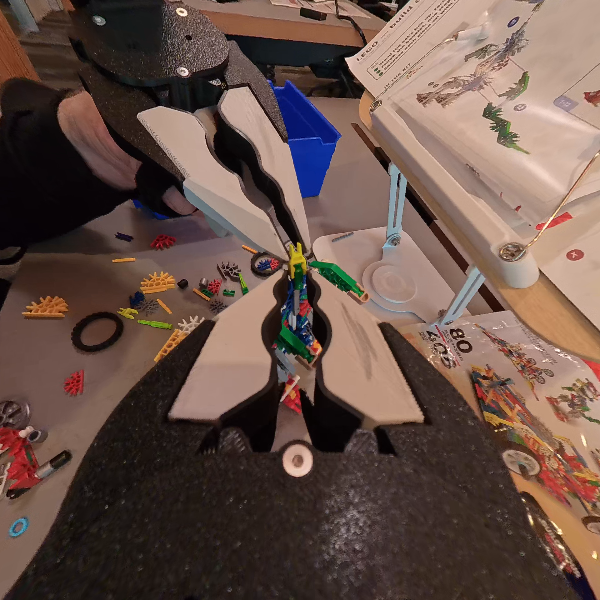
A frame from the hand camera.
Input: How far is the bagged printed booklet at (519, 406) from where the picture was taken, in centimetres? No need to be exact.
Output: About 27 centimetres from the camera.
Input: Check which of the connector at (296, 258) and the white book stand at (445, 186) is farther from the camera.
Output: The white book stand, it's more distant.
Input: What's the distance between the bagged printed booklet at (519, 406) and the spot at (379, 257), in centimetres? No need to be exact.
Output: Straight line: 24 centimetres.
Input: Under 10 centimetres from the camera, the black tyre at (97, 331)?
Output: no
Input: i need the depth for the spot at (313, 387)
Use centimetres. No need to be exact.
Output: Approximately 26 centimetres.
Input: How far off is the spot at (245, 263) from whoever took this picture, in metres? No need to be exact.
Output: About 0.34 metres from the camera.
